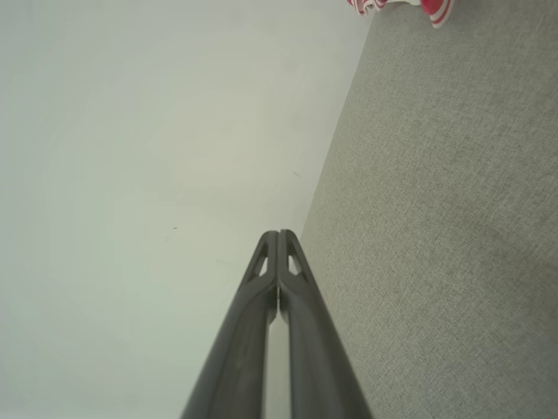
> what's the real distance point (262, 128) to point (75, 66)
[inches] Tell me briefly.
Just about 12.3 inches.
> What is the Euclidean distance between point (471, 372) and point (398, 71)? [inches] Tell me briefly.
It's about 10.2 inches.
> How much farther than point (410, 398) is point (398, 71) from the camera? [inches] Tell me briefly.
4.2 inches farther.
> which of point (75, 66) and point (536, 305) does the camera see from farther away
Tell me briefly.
point (75, 66)
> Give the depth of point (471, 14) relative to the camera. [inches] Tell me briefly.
Approximately 7.7 inches.
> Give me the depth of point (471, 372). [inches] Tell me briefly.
Estimated at 5.4 inches.
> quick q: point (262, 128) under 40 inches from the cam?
Yes.
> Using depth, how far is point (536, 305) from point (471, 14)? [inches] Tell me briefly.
roughly 7.6 inches
